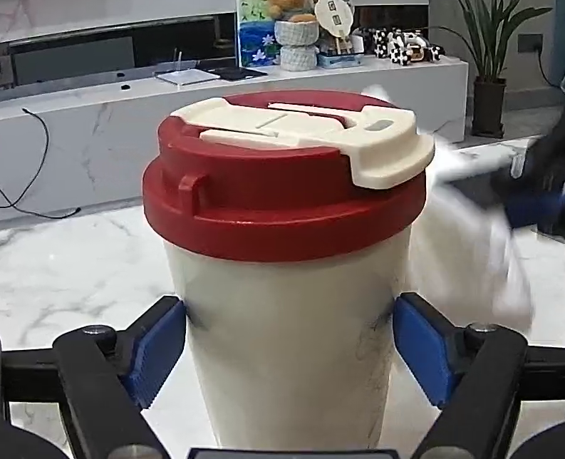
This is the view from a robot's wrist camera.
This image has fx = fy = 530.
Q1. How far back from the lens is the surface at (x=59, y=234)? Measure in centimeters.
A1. 48.6 cm.

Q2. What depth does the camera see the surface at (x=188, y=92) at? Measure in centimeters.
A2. 142.7 cm.

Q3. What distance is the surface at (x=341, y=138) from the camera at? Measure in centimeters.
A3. 11.1 cm.

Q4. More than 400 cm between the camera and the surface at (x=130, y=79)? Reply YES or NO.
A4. NO.

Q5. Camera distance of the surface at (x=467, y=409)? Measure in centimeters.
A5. 7.4 cm.

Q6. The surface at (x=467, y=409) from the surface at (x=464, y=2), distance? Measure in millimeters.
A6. 2119 mm.

